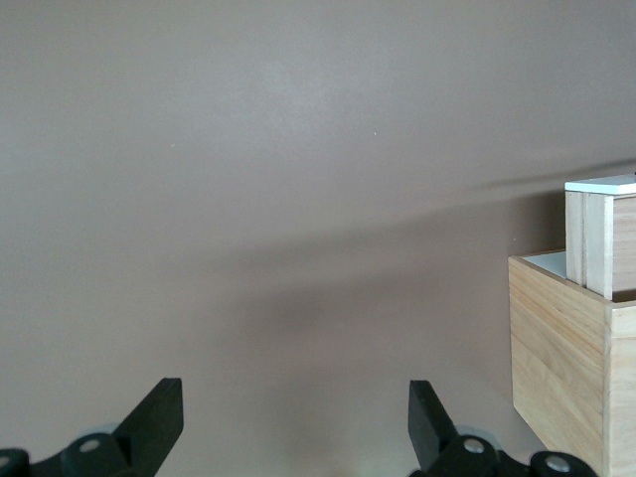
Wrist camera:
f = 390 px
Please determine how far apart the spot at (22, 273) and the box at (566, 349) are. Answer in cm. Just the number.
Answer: 73.4
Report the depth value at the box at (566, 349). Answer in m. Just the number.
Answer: 0.448
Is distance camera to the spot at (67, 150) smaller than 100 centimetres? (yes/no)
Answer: yes
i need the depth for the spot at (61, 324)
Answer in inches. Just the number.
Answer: 22.5
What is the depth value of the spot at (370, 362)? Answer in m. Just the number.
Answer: 0.599
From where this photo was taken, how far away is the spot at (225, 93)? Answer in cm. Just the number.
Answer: 50.5
